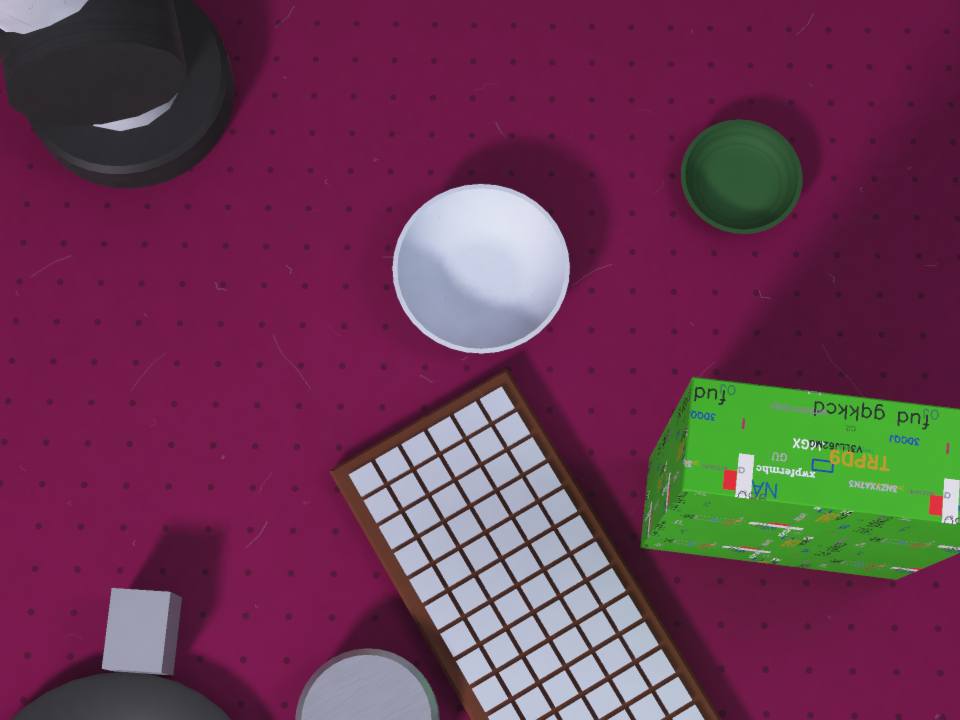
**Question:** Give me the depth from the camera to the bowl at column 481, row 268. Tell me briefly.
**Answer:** Estimated at 101.6 centimeters.

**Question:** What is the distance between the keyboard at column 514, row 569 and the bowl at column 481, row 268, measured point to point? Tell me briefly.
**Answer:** Somewhere around 19.9 centimeters.

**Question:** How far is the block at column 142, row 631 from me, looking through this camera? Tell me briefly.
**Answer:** Its depth is about 93.0 centimeters.

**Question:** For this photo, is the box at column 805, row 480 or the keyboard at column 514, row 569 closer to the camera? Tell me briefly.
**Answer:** Should be the box.

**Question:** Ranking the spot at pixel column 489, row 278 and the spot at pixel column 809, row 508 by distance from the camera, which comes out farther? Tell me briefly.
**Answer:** The spot at pixel column 489, row 278 is more distant.

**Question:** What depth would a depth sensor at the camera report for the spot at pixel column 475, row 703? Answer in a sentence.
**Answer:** The camera is 93.9 centimeters from the spot at pixel column 475, row 703.

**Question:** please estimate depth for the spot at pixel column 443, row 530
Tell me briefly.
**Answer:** Maybe 96.2 centimeters.

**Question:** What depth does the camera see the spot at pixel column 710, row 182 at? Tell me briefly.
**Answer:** Its depth is about 102.9 centimeters.

